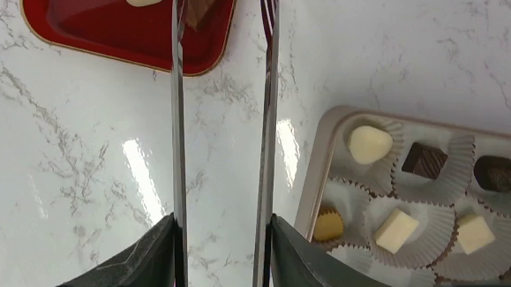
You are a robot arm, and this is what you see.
Prompt: Imagine someone sliding the red tray seen at (74, 8) over to the brown chocolate seen at (425, 160). Right or left, in the image?
Response: right

Prompt: Answer down or up: on screen, which way is the red tray seen at (74, 8) from the brown chocolate seen at (425, 160)?
Response: up

